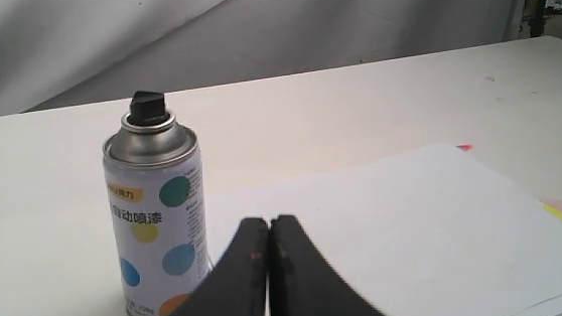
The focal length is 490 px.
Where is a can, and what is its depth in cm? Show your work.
Pixel: (152, 156)
Opposite edges: (112, 214), (202, 200)
Size in pixels = √((202 − 112)² + (214 − 200)²) = 91 px
True size ≈ 5.5 cm
Depth = focal length × true size ÷ size in pixels = 490 × 5.5 ÷ 91 = 29.6 cm
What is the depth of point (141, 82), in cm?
91.0
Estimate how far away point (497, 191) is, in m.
0.48
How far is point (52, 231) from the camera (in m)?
0.43
